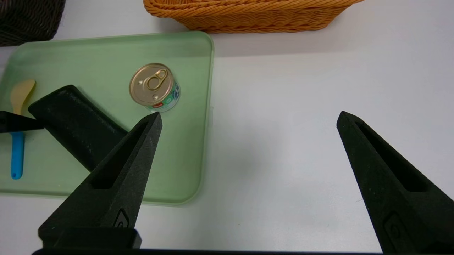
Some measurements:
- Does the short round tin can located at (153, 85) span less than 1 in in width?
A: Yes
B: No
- B
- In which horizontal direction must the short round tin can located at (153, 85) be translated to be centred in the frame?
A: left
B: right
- B
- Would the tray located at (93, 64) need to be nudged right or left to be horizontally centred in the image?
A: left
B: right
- B
